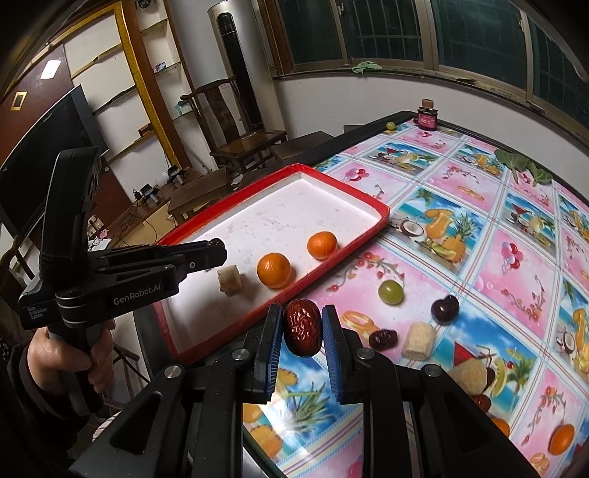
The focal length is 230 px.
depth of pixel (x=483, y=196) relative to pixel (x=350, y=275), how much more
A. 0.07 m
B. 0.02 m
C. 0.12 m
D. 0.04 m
D.

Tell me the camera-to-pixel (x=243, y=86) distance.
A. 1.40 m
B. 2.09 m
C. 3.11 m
A.

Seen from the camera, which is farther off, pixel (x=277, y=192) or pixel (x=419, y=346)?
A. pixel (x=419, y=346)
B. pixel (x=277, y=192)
B.

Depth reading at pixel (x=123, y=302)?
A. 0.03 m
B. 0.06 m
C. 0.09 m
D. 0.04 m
C.

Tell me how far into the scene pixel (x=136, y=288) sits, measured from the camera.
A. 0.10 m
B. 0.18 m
A.

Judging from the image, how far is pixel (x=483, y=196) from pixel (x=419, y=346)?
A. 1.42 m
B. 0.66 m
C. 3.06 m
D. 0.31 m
D.

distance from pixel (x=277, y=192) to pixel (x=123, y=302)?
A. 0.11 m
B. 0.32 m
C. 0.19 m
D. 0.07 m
B.

